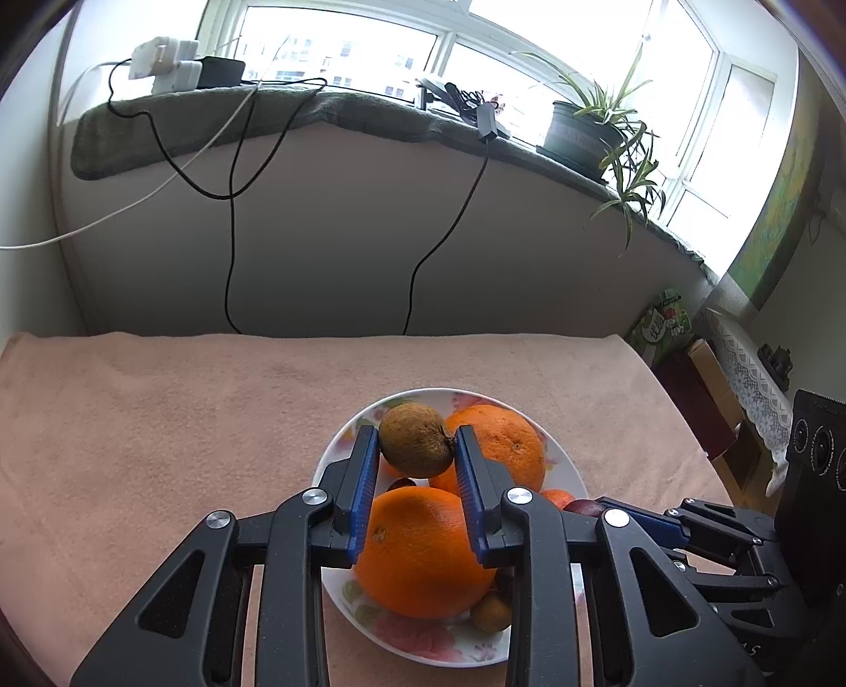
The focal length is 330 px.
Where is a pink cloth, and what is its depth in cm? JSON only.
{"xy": [158, 412], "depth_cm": 17.1}
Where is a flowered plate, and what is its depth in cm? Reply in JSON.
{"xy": [338, 449], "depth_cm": 17.3}
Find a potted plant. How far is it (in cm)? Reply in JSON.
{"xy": [581, 132], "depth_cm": 38.8}
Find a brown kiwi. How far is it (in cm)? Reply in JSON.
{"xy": [415, 439], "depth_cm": 11.1}
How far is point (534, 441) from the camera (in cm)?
17.6
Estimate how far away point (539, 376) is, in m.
0.320
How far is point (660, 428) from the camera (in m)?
0.319
